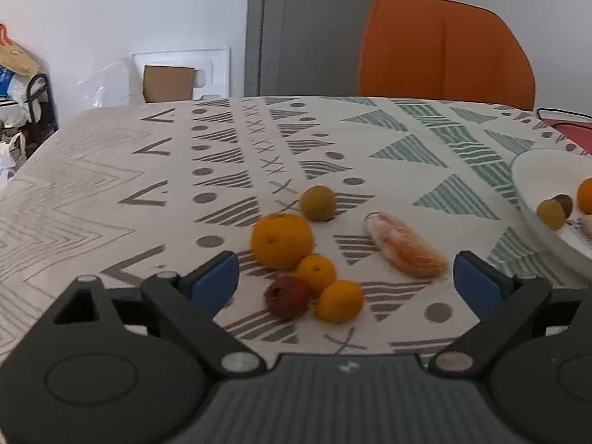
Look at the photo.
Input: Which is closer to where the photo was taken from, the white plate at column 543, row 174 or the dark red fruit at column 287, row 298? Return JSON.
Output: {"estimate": "dark red fruit"}
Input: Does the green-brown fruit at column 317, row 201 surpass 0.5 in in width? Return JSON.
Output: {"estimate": true}
